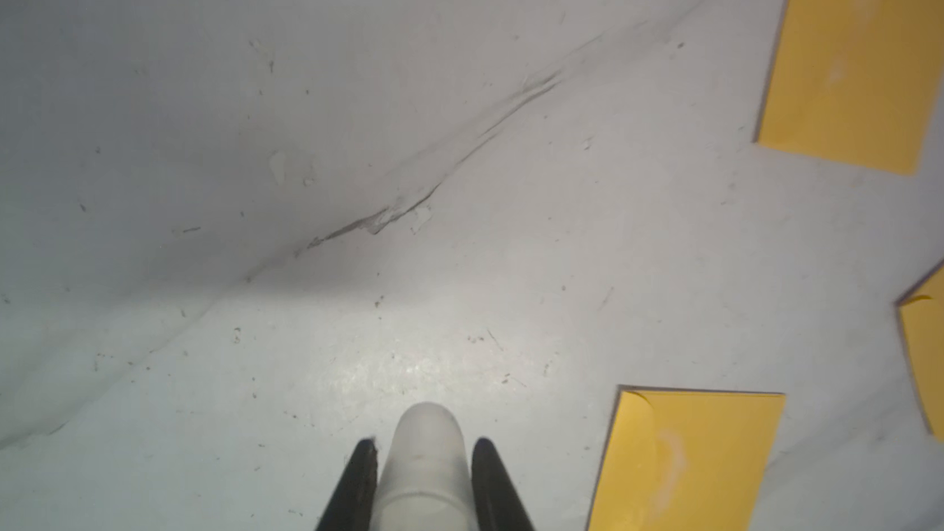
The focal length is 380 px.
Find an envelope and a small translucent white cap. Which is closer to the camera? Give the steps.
Envelope: pixel (691, 442), depth ≈ 20.1 cm
Small translucent white cap: pixel (422, 529), depth ≈ 6.8 cm
Compare the depths: 6.8 < 20.1
Closer to the camera: small translucent white cap
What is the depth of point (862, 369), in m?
0.221
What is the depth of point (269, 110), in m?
0.133
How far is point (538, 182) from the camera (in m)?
0.158
